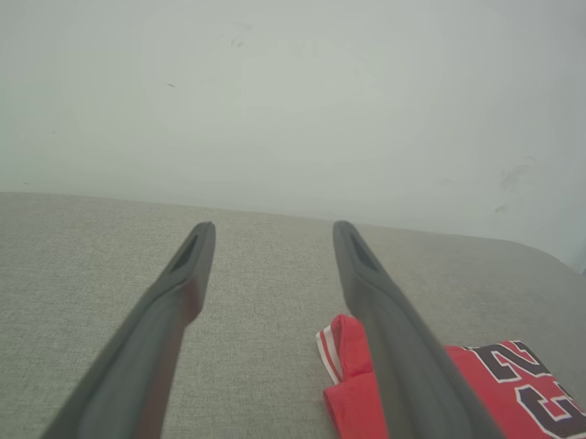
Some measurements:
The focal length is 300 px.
the garment at (505,390) depth (from camera): 23.2 centimeters
pixel (41,412) distance from lens: 17.6 centimeters
closer to camera (pixel (447,229) vs pixel (321,327)): pixel (321,327)
distance camera to pixel (569,180): 80.3 centimeters
measured depth of pixel (402,174): 69.8 centimeters
distance from the garment at (505,390) to pixel (321,327): 15.1 centimeters
